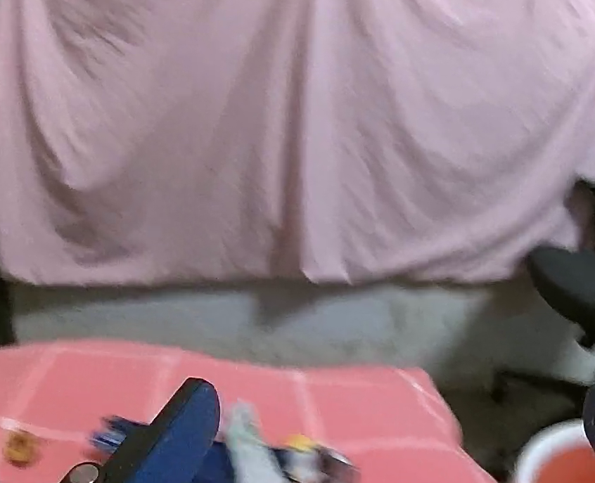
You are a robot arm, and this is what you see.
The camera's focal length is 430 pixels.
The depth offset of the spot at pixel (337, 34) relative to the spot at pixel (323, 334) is -226mm.
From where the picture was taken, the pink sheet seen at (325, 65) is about 895mm away.
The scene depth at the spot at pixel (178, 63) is 893mm.
